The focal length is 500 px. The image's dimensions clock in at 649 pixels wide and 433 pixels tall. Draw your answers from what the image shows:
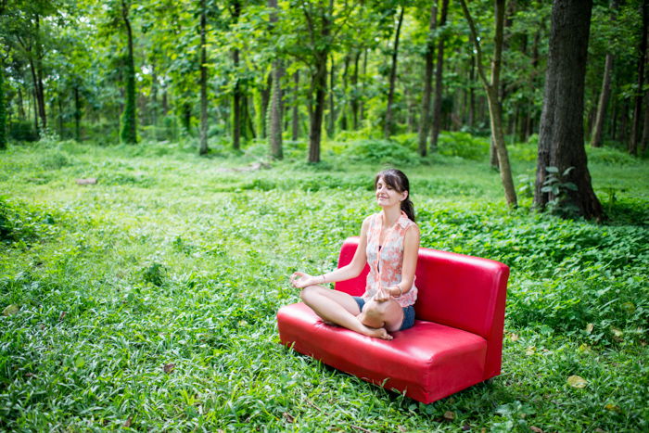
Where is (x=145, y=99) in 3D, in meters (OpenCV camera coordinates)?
(-16.26, -10.59, 45.72)

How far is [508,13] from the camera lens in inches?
712

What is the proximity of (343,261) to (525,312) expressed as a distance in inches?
73.5

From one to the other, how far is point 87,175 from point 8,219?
6.04 metres

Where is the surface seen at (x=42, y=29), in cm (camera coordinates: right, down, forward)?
(-868, -576, 1550)

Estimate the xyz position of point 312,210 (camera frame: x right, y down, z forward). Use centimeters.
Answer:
(-21, -10, 930)

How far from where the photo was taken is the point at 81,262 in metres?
5.89

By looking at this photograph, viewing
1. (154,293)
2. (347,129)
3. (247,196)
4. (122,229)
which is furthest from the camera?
(347,129)

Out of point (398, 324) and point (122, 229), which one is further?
point (122, 229)

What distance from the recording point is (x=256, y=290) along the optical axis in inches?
211

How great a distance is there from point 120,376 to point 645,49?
20.4 m

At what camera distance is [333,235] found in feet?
25.0

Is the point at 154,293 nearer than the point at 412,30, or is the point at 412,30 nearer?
the point at 154,293

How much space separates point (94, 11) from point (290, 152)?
10468 mm

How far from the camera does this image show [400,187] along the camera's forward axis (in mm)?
3768

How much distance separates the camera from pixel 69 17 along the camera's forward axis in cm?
1509

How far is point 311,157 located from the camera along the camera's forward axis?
54.9 ft

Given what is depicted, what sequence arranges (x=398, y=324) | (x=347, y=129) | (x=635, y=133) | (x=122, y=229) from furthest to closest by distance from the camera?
1. (x=347, y=129)
2. (x=635, y=133)
3. (x=122, y=229)
4. (x=398, y=324)

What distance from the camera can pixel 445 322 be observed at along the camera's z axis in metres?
3.81

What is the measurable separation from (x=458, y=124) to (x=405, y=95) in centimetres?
511

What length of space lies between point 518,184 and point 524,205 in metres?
4.65

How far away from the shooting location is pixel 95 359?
3711 millimetres

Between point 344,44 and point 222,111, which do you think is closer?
point 344,44
